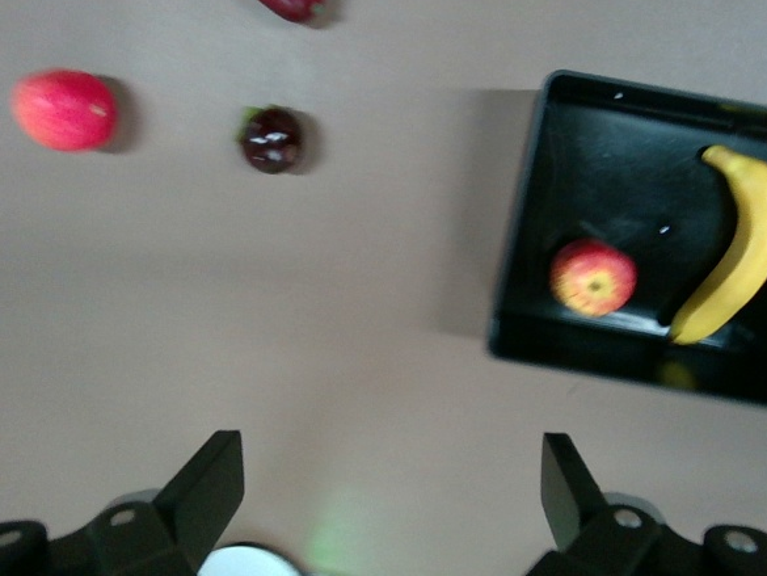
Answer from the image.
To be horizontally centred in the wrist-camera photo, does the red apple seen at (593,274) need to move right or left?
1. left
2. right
1
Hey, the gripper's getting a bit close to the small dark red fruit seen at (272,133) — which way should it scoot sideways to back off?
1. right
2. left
1
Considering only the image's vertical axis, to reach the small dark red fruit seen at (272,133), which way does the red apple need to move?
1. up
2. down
1
